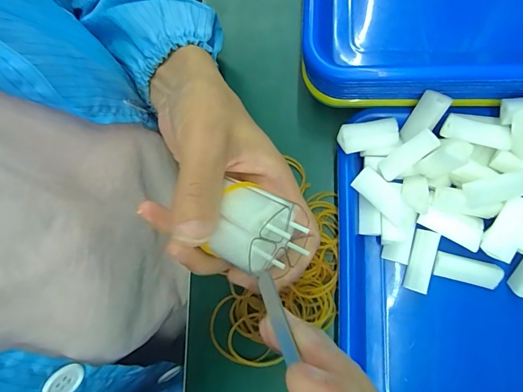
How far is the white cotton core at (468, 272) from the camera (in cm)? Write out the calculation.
Edges: (434, 262), (502, 279)
True size ~ 5.2 cm
Size in the image = sqrt((502 - 434)**2 + (279 - 262)**2) = 70 px
Focal length ~ 380 px
Distance from the camera = focal length * true size / size in the image = 380 * 5.2 / 70 = 28.2 cm
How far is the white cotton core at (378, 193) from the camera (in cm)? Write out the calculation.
Edges: (359, 173), (409, 218)
True size ~ 5.1 cm
Size in the image = sqrt((409 - 359)**2 + (218 - 173)**2) = 67 px
Distance from the camera = focal length * true size / size in the image = 380 * 5.1 / 67 = 28.9 cm
